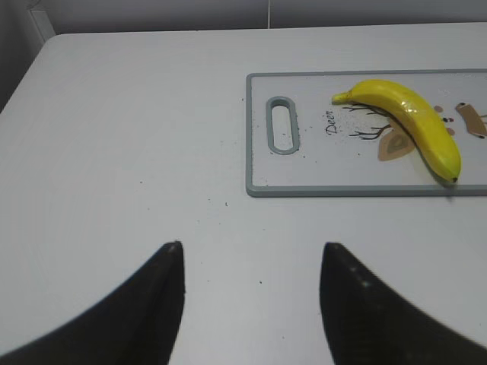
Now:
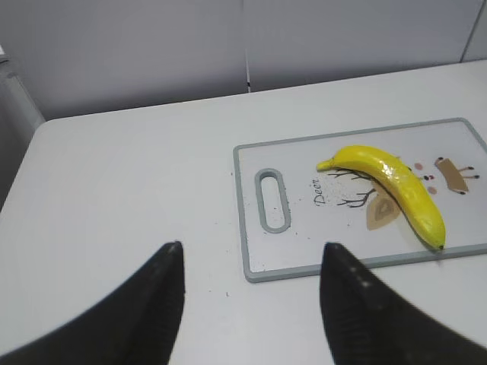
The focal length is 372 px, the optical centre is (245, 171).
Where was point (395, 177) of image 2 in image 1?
[413, 111]
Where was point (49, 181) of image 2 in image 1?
[55, 87]
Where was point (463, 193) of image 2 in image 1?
[482, 137]
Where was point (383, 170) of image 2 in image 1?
[402, 104]
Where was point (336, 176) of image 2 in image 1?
[351, 109]
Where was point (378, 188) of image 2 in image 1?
[394, 124]
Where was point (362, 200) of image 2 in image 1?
[376, 133]
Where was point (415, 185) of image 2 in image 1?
[434, 121]
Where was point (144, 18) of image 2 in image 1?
out of view
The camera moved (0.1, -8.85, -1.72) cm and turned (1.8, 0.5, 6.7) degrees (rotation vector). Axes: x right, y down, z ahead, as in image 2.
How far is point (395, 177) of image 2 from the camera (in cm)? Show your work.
Match in image 1: (413, 111)
Lens distortion: small
Without the rotation = (413, 111) rotated by (-1.8, -0.5, -6.7) degrees = (401, 104)
Shift in y = 104 - 177 = -73 px
Pixels from centre = 104 - 171 = -67 px
Depth = (focal length × move down - pixels from centre × move ahead) / shift = (372 × (-8.85) - (-67) × (-1.72)) / (-73) = (-3292.2 - 115.24) / (-73) = -3407.44 / (-73) = 46.7 cm
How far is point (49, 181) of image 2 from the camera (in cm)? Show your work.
Match in image 1: (55, 87)
Lens distortion: small
Without the rotation = (55, 87) rotated by (-1.8, -0.5, -6.7) degrees = (44, 122)
Shift in y = 122 - 181 = -59 px
Pixels from centre = 122 - 171 = -49 px
Depth = (focal length × move down - pixels from centre × move ahead) / shift = (372 × (-8.85) - (-49) × (-1.72)) / (-59) = (-3292.2 - 84.28) / (-59) = -3376.48 / (-59) = 57.2 cm
